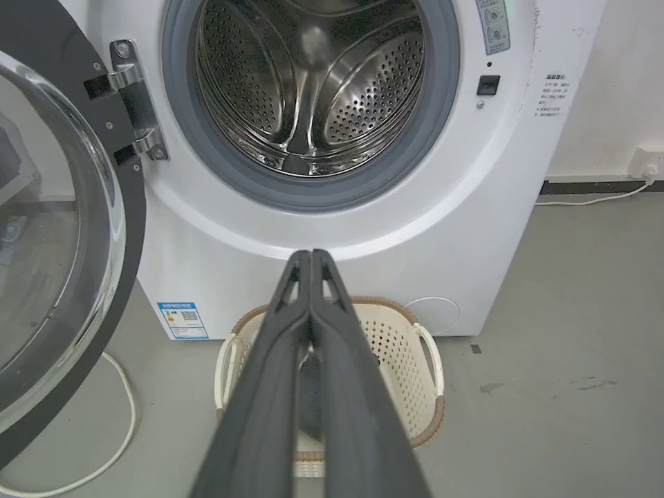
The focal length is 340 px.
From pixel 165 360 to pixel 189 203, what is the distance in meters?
0.369

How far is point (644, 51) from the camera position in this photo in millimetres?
819

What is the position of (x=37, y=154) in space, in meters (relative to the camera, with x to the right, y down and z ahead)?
(-0.259, -0.083, 0.278)

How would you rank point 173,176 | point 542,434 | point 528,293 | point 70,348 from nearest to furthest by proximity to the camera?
point 70,348, point 173,176, point 542,434, point 528,293

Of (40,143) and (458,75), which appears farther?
(458,75)

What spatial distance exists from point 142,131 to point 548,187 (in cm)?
110.9

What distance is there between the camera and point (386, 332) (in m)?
0.585

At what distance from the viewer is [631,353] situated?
0.655 meters

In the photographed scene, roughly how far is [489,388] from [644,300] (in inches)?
18.00

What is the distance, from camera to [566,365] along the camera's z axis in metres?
0.642

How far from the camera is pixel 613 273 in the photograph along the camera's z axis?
81.6cm

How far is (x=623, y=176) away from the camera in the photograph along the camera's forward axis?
103.4cm

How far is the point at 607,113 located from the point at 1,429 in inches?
51.65

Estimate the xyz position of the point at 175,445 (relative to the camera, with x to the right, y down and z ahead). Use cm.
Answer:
(-25.9, 32.4, 54.6)

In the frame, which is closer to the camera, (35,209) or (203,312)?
(35,209)

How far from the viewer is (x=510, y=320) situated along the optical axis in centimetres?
72.2

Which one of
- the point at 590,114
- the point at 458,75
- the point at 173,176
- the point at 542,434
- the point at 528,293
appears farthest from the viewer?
the point at 590,114

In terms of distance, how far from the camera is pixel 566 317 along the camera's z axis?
0.725 metres

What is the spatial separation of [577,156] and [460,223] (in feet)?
2.573

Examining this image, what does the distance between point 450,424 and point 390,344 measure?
6.29 inches

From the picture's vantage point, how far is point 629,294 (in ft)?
2.513

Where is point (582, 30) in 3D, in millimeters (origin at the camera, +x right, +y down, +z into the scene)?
(254, -222, 334)
